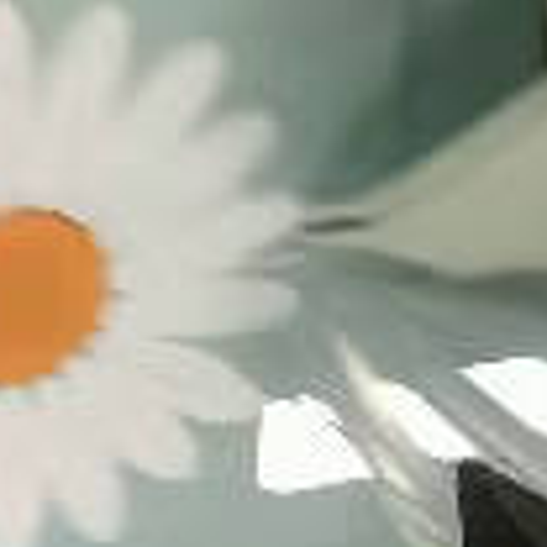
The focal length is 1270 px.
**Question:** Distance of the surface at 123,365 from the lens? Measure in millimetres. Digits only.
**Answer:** 258

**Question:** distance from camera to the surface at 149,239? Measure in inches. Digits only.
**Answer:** 9.9

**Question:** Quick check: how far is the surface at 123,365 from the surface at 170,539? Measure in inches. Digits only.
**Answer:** 1.8

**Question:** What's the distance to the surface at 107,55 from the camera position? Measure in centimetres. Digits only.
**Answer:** 23.8

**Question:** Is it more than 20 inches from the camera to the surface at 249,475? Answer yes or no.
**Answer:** No.

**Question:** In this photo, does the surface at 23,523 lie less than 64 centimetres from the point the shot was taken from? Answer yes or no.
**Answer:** Yes.

